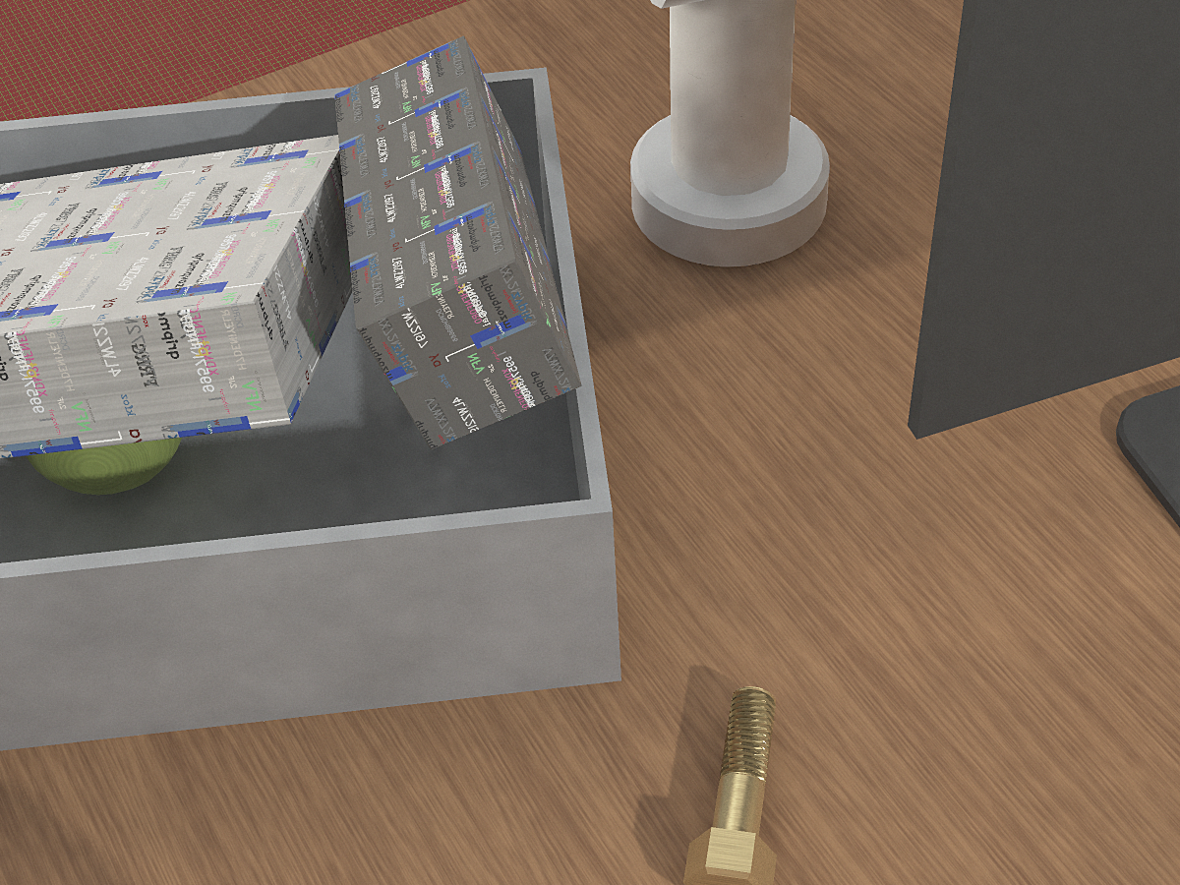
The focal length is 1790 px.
Seen from the camera, the box located at [448, 248] lies at a depth of 72.4 centimeters.
The box located at [448, 248] and the spot at [494, 251] sit about 2.4 centimeters from each other.
The bolt located at [738, 800] is at a depth of 73.7 centimeters.
The estimated depth of the spot at [298, 80] from the camera is 112.2 centimeters.
The distance between the camera and the spot at [494, 251] comes out to 70.9 centimeters.
